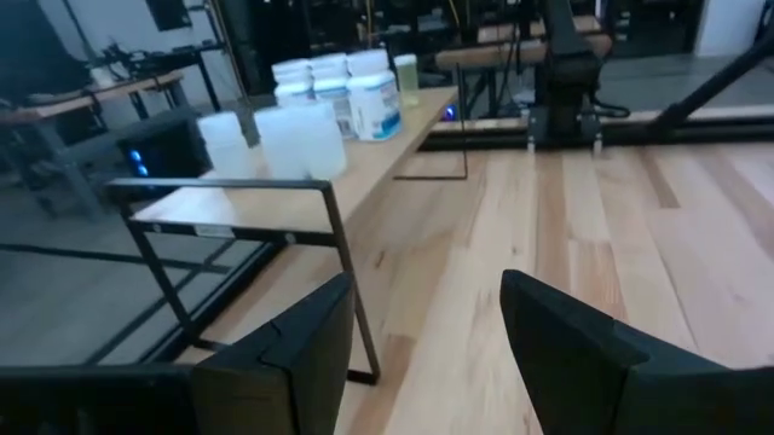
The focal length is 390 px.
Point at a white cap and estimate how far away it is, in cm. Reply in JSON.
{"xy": [219, 126], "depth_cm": 32.6}
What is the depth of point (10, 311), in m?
1.906
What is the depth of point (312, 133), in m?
0.311
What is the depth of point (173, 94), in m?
3.388
